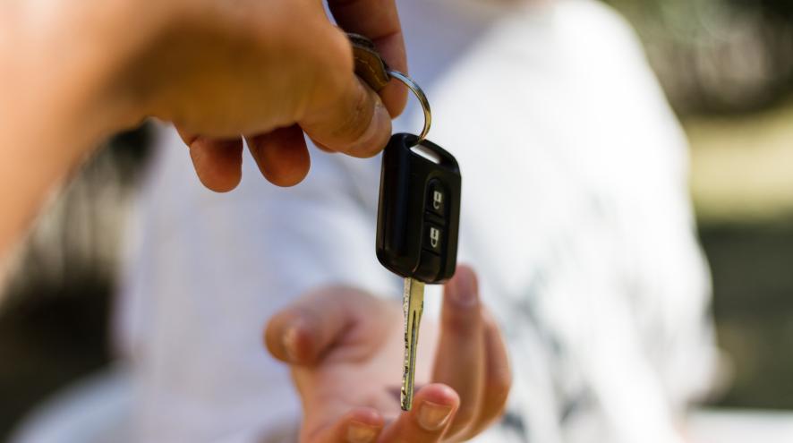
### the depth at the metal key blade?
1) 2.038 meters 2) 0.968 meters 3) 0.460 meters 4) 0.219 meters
3

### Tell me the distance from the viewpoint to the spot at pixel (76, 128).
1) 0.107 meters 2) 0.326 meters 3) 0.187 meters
2

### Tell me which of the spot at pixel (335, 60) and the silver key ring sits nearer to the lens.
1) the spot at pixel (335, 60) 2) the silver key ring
1

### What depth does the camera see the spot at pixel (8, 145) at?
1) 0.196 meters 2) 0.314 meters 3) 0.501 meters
2

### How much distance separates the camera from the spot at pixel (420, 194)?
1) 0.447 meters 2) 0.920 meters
1

